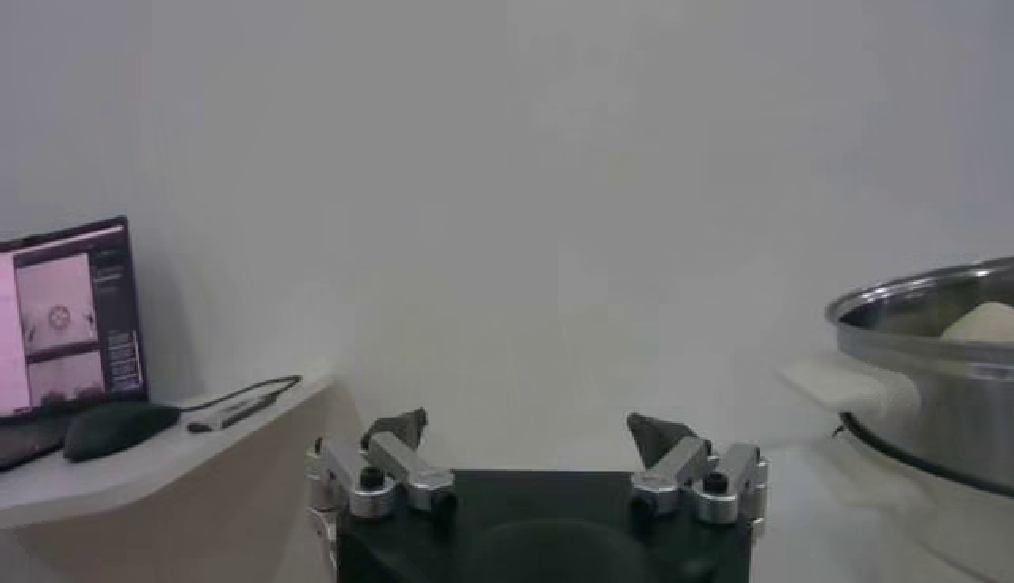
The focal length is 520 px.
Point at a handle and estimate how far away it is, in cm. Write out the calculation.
Position in the image: (853, 387)
Opposite edges: (790, 366), (916, 409)
Apparent size = √((916 - 790)² + (409 - 366)²) = 133 px
True size ≈ 7.6 cm
Depth = focal length · true size / apparent size = 520 · 7.6 / 133 = 29.7 cm
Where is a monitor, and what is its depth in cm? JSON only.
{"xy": [72, 355], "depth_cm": 66.3}
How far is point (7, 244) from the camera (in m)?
0.681
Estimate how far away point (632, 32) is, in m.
0.637
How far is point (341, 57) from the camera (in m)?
0.677
